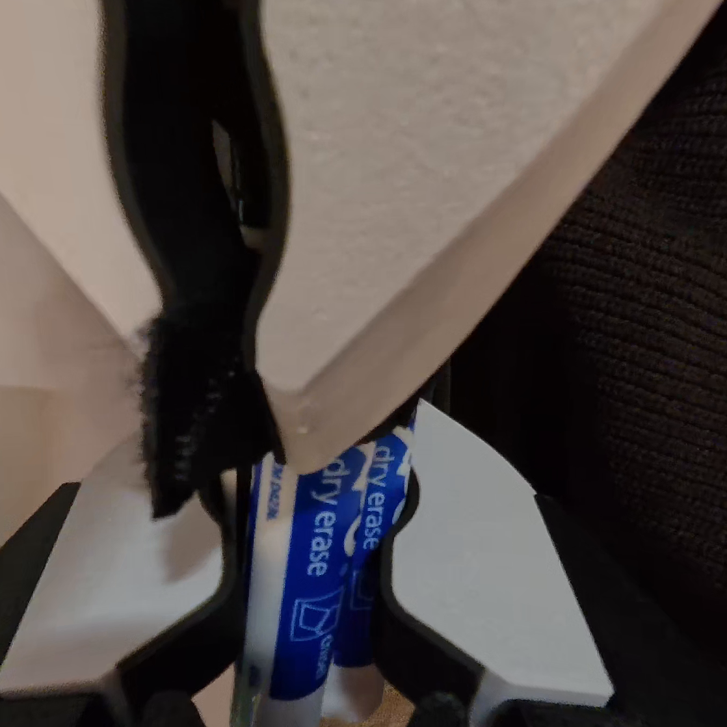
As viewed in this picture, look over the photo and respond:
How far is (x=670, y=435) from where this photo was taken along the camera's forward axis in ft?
0.64

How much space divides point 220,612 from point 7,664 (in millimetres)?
26

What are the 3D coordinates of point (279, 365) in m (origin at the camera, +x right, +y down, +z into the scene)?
(-0.008, 0.000, 0.047)

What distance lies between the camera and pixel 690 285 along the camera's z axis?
0.616ft

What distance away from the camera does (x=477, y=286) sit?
0.04 metres

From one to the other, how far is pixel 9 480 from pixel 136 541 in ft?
0.34

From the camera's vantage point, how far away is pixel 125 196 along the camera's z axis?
43mm

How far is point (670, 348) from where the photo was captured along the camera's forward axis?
192mm

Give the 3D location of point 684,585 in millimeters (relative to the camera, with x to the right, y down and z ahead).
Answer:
(117, 83, 196)

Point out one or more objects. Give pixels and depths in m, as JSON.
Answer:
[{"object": "fuzzy black hook-and-loop strip", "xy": [176, 413], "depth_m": 0.046}, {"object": "dry-erase markers", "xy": [311, 602], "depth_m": 0.077}]

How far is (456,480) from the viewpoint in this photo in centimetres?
9.5

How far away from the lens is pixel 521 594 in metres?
0.07

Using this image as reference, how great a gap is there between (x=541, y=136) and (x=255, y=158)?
3.2 centimetres

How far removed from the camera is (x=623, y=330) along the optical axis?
0.20 metres
